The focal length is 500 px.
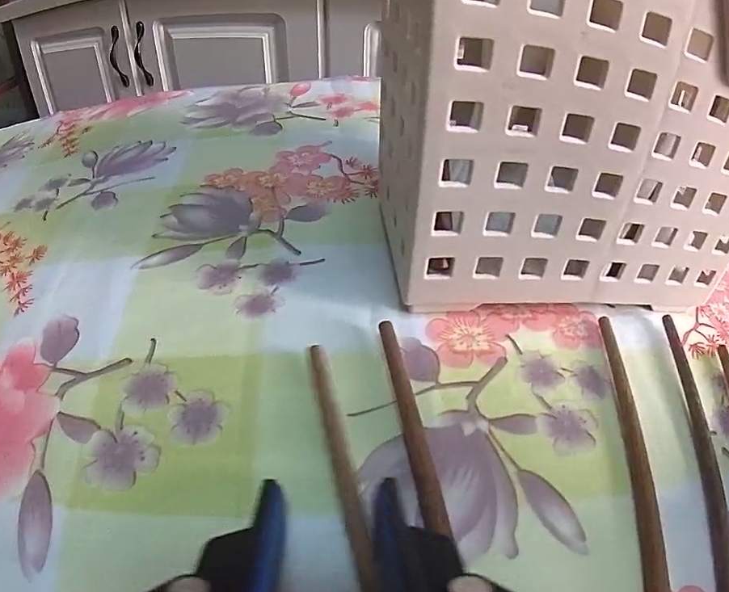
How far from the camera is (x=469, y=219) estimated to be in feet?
0.491

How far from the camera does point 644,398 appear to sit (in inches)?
6.18

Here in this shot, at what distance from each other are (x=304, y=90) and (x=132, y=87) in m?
0.666

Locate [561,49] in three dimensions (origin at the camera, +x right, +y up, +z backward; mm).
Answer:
(51, 66, -112)

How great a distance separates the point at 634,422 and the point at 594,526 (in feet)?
0.133

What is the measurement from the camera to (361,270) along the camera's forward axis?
19.7 cm

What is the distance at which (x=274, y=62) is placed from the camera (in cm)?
70.5

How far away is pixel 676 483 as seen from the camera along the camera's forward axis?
0.132 m

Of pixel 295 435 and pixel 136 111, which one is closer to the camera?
pixel 295 435

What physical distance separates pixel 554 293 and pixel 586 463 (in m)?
0.064

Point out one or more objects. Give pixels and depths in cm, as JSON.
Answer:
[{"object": "floral cloth", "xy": [8, 264], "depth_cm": 20.0}, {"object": "white perforated utensil caddy", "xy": [559, 111], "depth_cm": 12.5}]

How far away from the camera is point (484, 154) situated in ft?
0.441

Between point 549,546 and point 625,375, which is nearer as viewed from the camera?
point 549,546

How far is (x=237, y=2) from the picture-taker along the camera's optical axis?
2.124 ft

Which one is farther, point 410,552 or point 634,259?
point 634,259

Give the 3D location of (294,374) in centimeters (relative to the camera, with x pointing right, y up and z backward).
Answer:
(-2.2, -2.5, -15.8)

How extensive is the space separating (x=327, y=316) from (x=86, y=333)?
0.092m

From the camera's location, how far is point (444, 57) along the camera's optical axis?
0.113m
